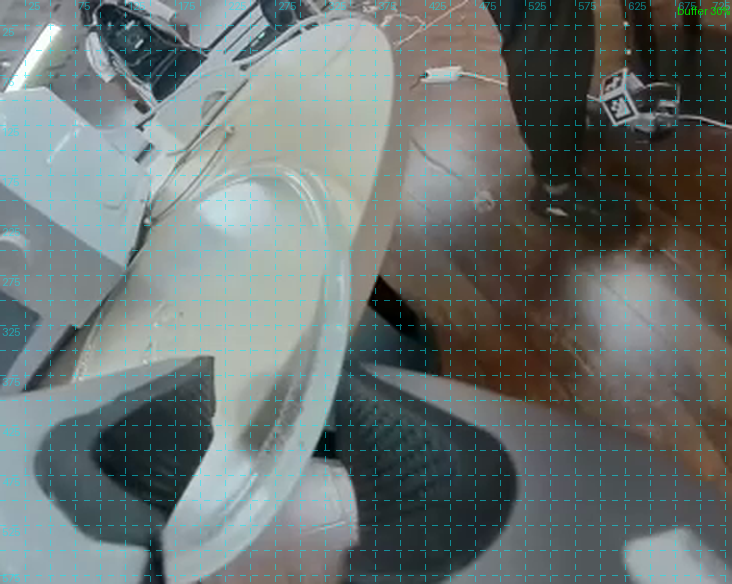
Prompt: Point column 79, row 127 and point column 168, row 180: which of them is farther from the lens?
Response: Point column 168, row 180.

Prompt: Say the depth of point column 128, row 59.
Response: 652 mm.

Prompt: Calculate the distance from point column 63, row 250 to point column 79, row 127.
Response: 221 mm.

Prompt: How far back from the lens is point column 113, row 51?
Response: 615 mm.

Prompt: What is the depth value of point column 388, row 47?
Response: 172 mm.

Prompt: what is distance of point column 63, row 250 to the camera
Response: 155 mm.

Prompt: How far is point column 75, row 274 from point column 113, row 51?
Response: 1146 mm.

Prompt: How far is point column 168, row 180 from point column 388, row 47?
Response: 334 mm.

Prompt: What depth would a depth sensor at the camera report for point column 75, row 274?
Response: 171 mm.

